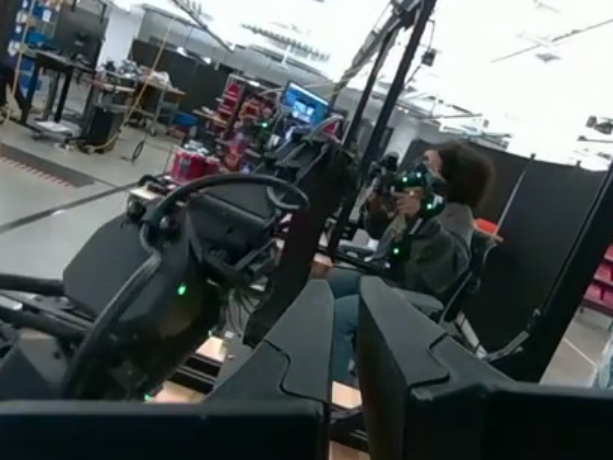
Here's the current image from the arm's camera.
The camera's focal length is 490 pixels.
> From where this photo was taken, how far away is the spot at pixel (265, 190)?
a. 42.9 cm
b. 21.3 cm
a. 42.9 cm
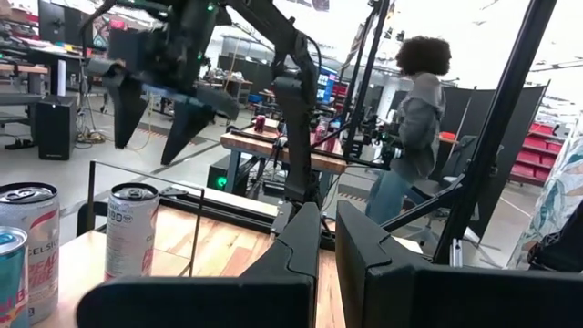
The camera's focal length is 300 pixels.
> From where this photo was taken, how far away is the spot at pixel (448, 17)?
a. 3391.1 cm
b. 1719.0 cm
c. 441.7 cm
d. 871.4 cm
c. 441.7 cm
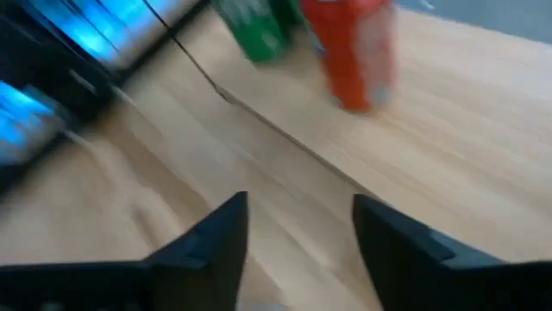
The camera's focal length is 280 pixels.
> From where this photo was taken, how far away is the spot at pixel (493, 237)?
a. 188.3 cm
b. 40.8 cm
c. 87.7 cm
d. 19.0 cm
d. 19.0 cm
